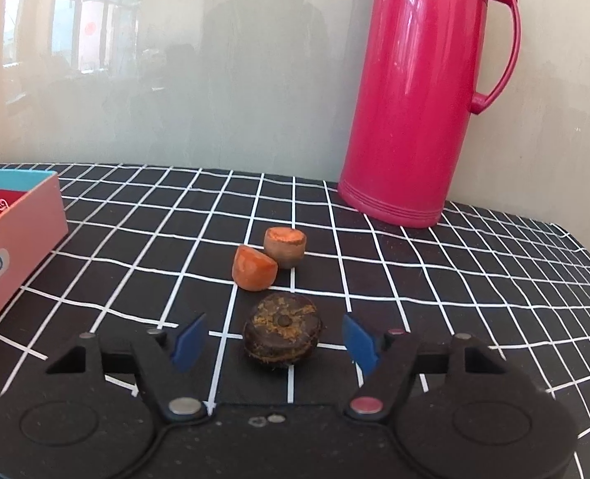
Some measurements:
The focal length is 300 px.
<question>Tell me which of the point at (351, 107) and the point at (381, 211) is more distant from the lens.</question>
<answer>The point at (351, 107).</answer>
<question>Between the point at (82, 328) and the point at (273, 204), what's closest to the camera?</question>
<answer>The point at (82, 328).</answer>
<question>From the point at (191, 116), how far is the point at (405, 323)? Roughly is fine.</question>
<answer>36 cm.</answer>
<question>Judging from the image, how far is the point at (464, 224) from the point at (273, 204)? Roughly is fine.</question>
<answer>24 cm.</answer>
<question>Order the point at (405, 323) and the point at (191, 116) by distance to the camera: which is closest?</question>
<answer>The point at (405, 323).</answer>
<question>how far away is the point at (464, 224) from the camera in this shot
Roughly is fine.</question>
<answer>35 cm.</answer>
